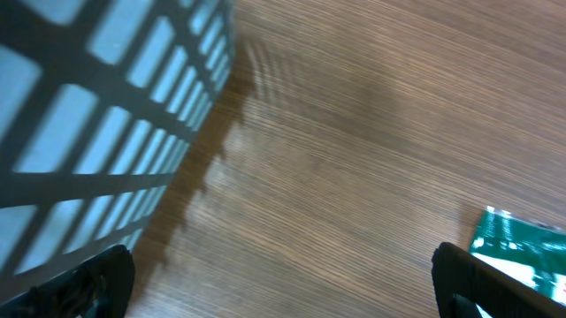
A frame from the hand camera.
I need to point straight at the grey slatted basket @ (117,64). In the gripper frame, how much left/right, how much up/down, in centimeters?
5.1 cm left, 6.0 cm up.
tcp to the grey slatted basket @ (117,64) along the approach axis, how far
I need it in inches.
Around 0.9 in.
